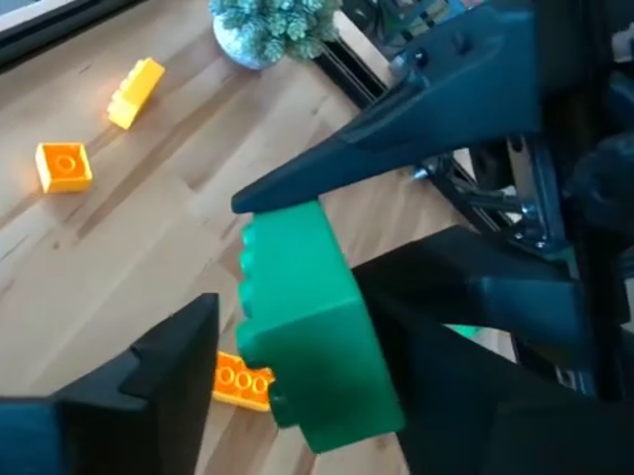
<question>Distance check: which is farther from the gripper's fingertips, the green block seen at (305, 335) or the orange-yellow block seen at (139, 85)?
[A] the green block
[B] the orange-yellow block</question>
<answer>[B] the orange-yellow block</answer>
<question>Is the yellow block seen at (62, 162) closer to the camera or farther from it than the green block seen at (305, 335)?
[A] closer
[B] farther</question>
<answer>[B] farther</answer>
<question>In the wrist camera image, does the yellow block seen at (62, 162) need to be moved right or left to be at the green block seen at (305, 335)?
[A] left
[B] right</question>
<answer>[B] right</answer>
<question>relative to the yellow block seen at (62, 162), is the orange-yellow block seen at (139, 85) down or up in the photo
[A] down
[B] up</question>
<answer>[B] up</answer>
